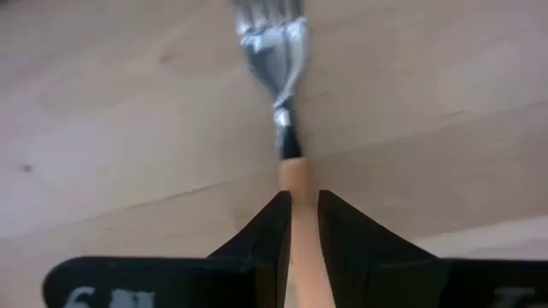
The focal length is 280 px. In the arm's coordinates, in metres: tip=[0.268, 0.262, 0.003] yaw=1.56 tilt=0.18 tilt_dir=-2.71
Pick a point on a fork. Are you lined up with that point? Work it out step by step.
Fork: at (282, 60)
Spot straight below the gripper: (301, 204)
Error right in the image ≈ -0.008 m
Error up in the image ≈ 0.055 m
Image right, in the arm's axes = (cos(yaw), sin(yaw)) = (cos(1.56), sin(1.56)) = (0.011, 1.000)
Image up, in the arm's axes = (-sin(yaw), cos(yaw)) = (-1.000, 0.011)
Move = error right × image right + error up × image up = -0.008 × (0.011, 1.000) + 0.055 × (-1.000, 0.011) = (-0.055, -0.007) m
Goal = tip + move = (0.268, 0.262) + (-0.055, -0.007) = (0.213, 0.255) m
Length of the move = √((-0.055)² + (-0.007)²) = 0.055 m
Lined up (within 0.02 m)? 0.055 ≥ 0.02, so no
